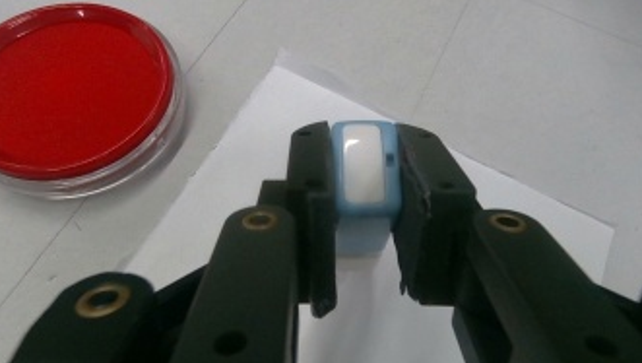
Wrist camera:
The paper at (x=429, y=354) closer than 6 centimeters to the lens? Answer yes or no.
no

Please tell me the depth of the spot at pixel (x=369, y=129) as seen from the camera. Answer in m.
approx. 0.108 meters

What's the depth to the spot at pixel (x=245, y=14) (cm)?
approx. 19.2 centimeters

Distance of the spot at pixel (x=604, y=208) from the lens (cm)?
approx. 16.1 centimeters

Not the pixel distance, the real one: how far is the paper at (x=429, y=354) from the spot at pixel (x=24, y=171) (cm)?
approx. 14.5 centimeters

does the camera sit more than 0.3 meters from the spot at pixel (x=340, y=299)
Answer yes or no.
no

